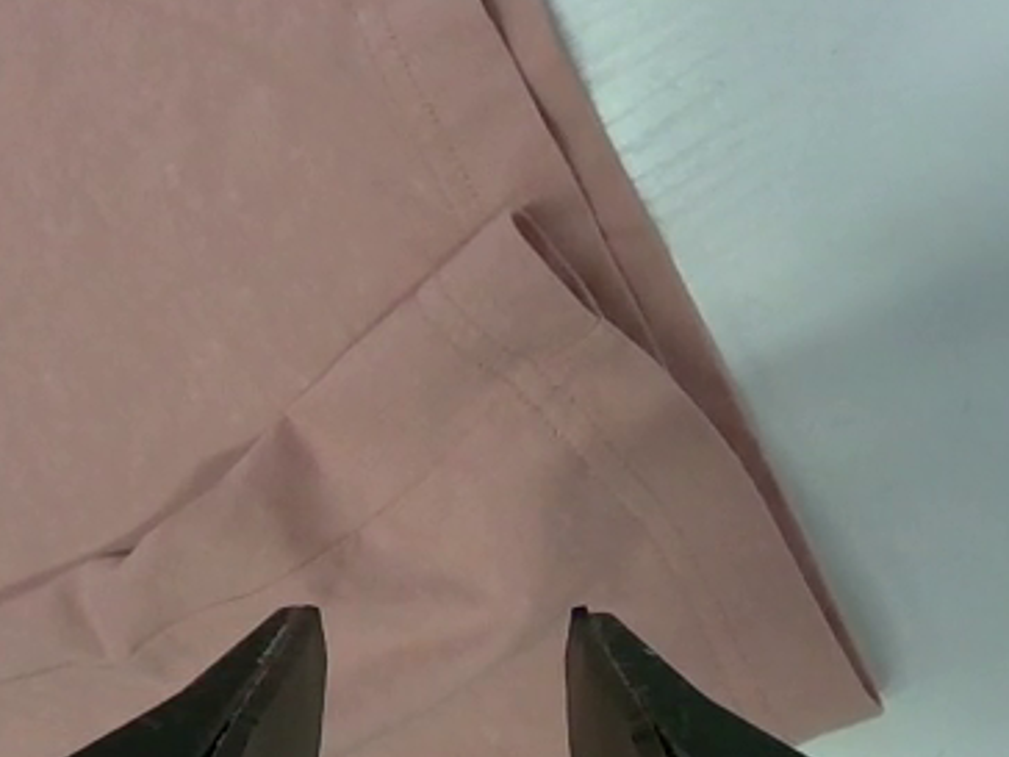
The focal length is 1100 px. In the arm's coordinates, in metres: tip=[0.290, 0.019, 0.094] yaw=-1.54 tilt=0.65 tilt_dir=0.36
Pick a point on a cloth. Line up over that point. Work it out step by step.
Cloth: pixel (120, 248)
Going straight down, the gripper lands at: (546, 476)
Gap right in the picture ≈ -0.100 m
Gap up in the picture ≈ 0.048 m
Picture right, in the arm's axes = (cos(yaw), sin(yaw)) = (cos(-1.54), sin(-1.54)) = (0.031, -1.000)
Picture up, in the arm's axes = (-sin(yaw), cos(yaw)) = (1.000, 0.031)
Move = gap right * picture right + gap up * picture up = -0.100 * (0.031, -1.000) + 0.048 * (1.000, 0.031) = (0.045, 0.101) m
Target = tip + move = (0.290, 0.019) + (0.045, 0.101) = (0.335, 0.120) m
Distance to move = sqrt(0.045^2 + 0.101^2) = 0.111 m
Lined up before the move (within 0.02 m)? 0.111 >= 0.02, so no
